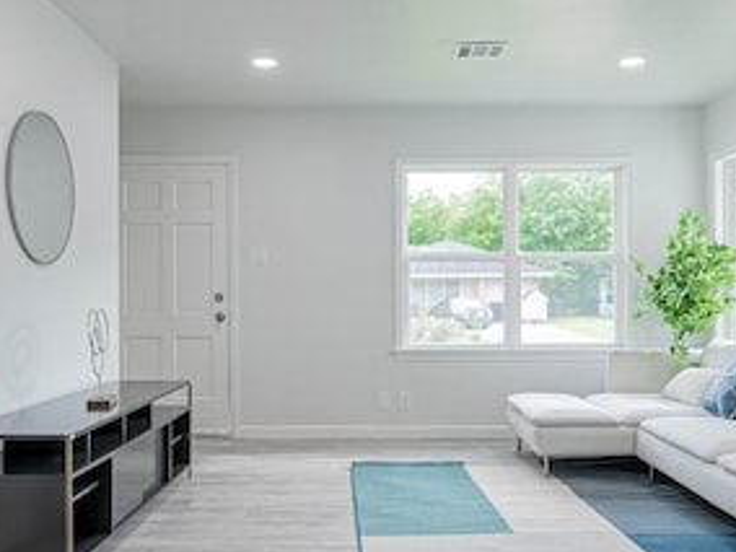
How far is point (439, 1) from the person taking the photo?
13.3ft

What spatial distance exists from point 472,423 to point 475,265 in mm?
1223

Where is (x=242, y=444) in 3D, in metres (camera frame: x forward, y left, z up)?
(5.91, 0.92, -1.23)

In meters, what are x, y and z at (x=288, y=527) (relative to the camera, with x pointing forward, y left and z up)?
(3.81, 0.37, -1.19)

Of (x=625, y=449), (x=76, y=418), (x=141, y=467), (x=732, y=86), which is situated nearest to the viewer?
(x=76, y=418)

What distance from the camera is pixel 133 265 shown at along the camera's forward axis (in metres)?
6.26

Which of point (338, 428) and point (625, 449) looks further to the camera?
point (338, 428)

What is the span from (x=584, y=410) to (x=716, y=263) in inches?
59.9

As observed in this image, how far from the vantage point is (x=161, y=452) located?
4477mm

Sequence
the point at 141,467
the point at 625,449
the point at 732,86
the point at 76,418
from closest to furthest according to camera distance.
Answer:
1. the point at 76,418
2. the point at 141,467
3. the point at 625,449
4. the point at 732,86

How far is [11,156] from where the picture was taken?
3598 millimetres

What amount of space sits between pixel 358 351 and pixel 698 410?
8.07ft

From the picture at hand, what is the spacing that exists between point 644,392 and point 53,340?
3.83m

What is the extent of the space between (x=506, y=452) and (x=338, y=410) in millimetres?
1345

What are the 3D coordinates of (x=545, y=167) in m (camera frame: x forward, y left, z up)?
(6.42, -1.37, 0.84)

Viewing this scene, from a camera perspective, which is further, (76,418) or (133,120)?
(133,120)

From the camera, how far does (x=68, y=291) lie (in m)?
4.27

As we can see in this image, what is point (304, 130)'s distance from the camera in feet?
20.8

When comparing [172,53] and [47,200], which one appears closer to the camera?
[47,200]

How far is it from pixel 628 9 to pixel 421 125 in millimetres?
2325

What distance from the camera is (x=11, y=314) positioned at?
3.59m

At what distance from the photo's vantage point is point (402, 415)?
20.6 feet

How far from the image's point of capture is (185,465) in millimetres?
4876
